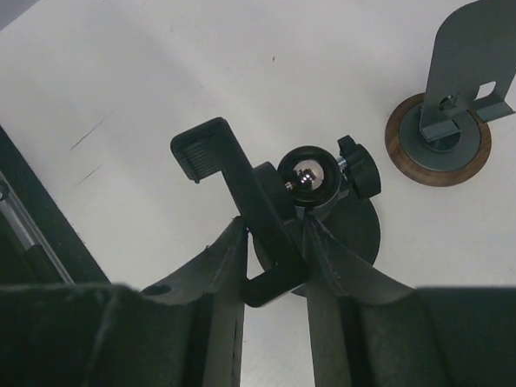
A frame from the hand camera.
Looking through the camera, the phone stand seen at (306,179) is about 147 millimeters away.
Compared with the jaws, the plate stand seen at (452,110) is off to the right.
Looking down the gripper's axis, the fingertips are behind the plate stand seen at (452,110) by 120 millimeters.
